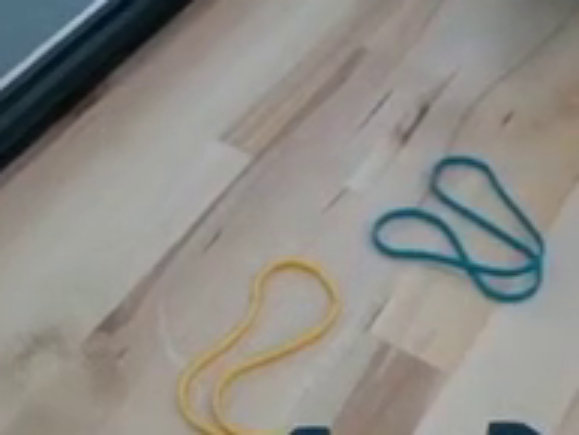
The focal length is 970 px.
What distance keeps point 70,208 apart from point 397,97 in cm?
16.3

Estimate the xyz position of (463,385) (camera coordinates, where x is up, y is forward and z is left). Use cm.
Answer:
(-6.4, 36.5, -6.6)

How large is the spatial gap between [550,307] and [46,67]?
0.260 meters

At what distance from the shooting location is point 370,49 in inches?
19.64

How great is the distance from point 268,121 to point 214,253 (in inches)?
3.27

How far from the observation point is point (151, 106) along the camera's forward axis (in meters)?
0.477

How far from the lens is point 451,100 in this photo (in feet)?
1.543

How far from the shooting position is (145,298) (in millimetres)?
400

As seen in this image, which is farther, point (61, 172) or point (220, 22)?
point (220, 22)

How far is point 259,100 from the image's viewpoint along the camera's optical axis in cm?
47.7

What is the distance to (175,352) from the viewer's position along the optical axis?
382 millimetres

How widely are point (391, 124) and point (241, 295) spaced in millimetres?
119

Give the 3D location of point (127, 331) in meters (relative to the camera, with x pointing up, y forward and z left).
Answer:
(-0.046, 0.390, 0.064)

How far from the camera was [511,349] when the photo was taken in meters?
0.374

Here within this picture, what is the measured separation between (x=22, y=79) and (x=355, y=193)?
0.166 m

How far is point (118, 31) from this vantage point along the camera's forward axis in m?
0.496

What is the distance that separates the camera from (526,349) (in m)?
0.373

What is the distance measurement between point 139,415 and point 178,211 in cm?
10.3

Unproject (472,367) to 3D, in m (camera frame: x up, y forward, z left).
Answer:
(-0.058, 0.370, -0.071)
